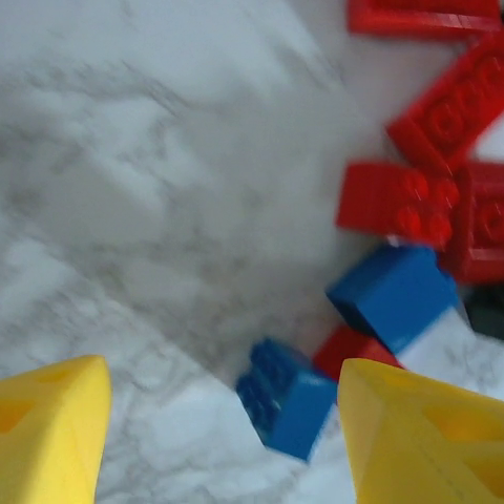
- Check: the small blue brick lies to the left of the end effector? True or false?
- false
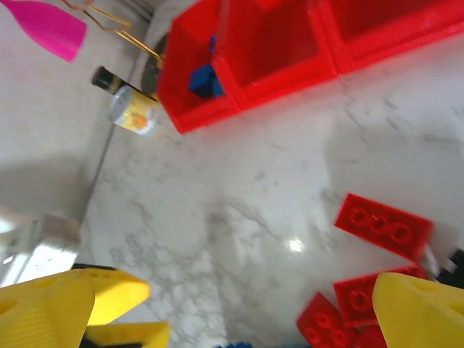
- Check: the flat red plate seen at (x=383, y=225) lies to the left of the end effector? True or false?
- false
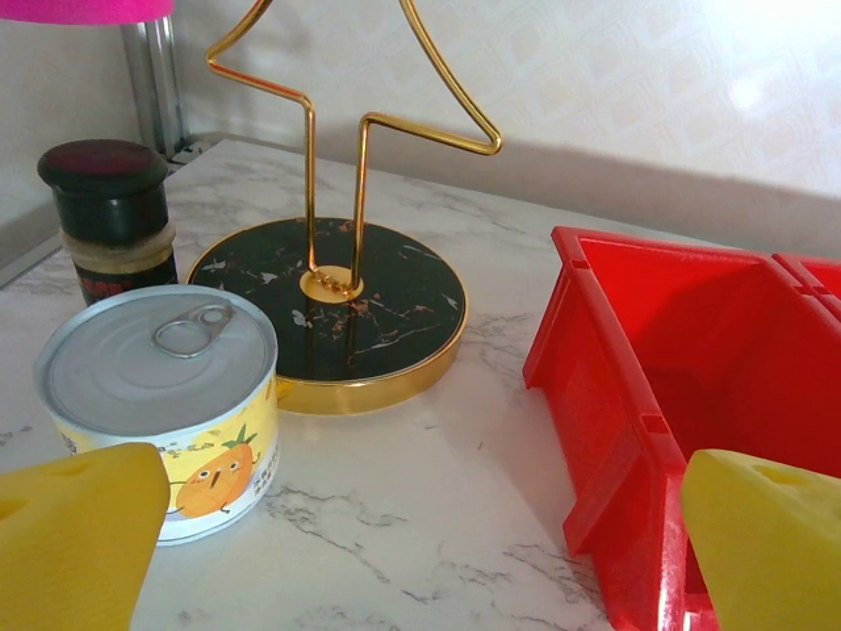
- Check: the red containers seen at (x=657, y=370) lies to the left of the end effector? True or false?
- false
